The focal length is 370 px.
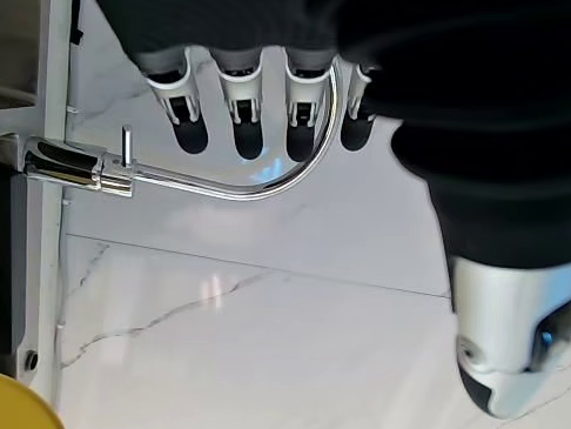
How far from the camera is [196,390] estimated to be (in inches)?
26.22

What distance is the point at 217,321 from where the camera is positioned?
0.636 meters

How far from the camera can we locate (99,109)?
518 mm

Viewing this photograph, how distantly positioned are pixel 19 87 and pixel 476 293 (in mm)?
458

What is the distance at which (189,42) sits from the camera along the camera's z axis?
9.0 centimetres

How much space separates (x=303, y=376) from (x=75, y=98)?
596mm

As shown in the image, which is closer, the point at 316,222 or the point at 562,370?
the point at 316,222

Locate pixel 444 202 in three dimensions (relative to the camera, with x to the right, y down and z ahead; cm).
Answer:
(3.1, -0.2, 7.1)

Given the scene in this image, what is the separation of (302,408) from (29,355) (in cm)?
50.1

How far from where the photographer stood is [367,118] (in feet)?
0.457

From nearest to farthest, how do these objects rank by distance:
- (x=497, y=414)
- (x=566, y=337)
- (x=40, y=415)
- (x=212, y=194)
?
(x=566, y=337) → (x=497, y=414) → (x=40, y=415) → (x=212, y=194)

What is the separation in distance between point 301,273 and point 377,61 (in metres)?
0.591

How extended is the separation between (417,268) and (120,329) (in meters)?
0.541

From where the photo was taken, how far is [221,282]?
617 millimetres

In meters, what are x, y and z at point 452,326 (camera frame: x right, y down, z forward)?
(0.355, 0.236, 0.743)

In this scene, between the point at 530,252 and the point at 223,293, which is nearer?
the point at 530,252

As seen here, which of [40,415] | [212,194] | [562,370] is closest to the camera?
[40,415]

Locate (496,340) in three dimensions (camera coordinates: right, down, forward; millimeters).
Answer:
(57, 34, 94)

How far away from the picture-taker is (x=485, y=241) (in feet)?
0.229

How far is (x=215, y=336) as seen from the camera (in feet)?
2.111

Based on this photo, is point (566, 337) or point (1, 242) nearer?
point (566, 337)

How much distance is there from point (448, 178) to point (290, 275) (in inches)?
23.07

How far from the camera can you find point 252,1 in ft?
0.222
